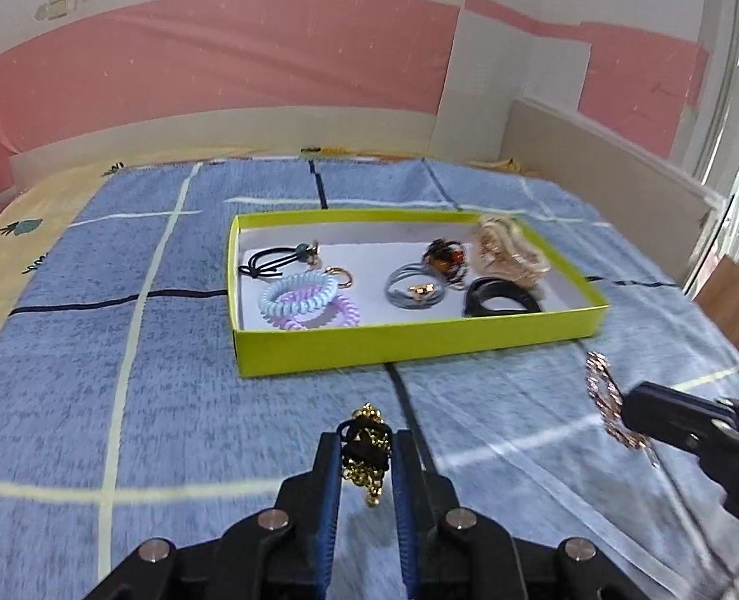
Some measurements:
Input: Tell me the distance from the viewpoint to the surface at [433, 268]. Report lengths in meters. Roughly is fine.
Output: 0.31 meters
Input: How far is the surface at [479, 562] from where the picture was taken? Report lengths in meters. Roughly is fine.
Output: 0.06 meters
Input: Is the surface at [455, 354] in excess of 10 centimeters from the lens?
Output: yes
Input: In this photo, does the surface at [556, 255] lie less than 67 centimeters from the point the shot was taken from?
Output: yes
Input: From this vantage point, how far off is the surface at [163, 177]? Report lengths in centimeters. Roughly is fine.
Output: 44 centimeters
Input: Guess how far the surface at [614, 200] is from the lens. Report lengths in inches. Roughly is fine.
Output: 37 inches
